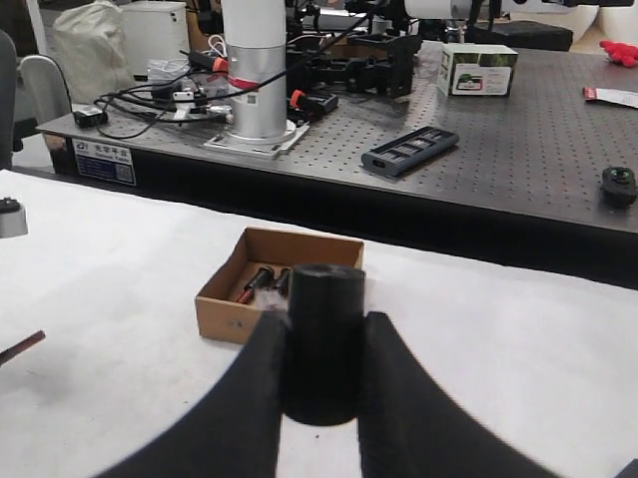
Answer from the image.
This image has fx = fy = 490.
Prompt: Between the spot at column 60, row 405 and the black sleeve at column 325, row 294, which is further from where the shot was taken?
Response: The spot at column 60, row 405

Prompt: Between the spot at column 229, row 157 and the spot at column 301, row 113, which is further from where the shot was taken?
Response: The spot at column 301, row 113

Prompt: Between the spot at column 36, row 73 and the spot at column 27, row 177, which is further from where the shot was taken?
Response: The spot at column 36, row 73

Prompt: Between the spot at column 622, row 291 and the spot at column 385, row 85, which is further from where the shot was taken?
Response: The spot at column 385, row 85

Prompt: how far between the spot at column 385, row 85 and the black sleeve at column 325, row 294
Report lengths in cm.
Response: 101.4 cm

